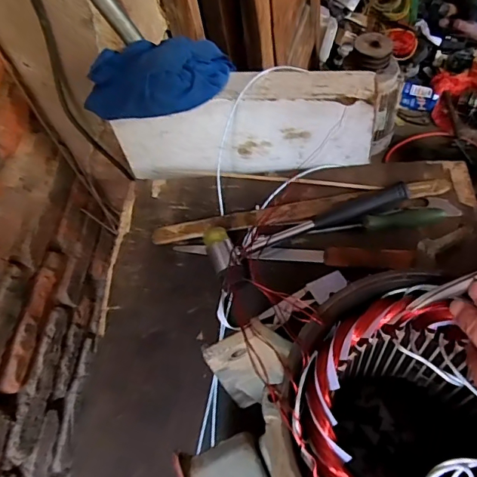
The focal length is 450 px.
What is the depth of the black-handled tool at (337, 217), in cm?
58.3
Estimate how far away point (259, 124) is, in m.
0.590
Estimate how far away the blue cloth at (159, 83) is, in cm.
58.4
